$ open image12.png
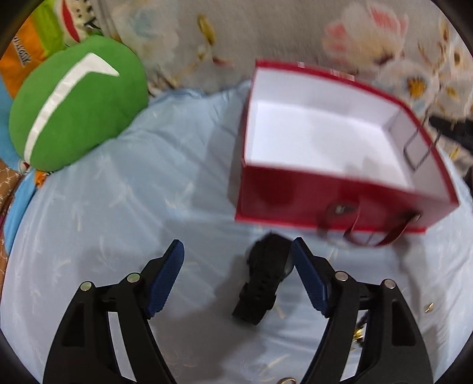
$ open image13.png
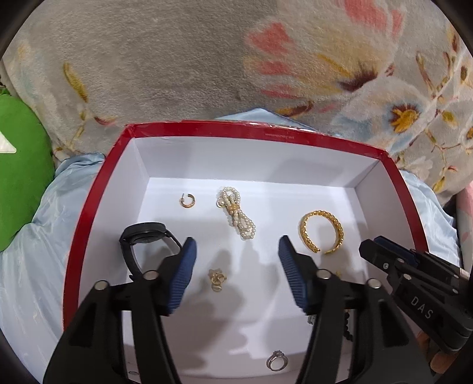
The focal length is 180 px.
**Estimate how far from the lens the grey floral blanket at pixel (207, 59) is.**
Roughly 5.9 inches.

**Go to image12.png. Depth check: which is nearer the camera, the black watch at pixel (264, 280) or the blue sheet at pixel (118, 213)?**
Going with the black watch.

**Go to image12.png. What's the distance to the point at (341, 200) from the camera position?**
Around 5.4 inches.

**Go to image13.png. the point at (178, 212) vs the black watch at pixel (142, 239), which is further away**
The point at (178, 212) is further.

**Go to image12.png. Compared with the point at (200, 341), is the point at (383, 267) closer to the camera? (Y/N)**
N

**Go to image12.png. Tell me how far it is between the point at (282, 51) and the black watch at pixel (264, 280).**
About 14.5 inches, straight-line.

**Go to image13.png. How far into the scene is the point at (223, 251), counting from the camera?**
7.2 inches.

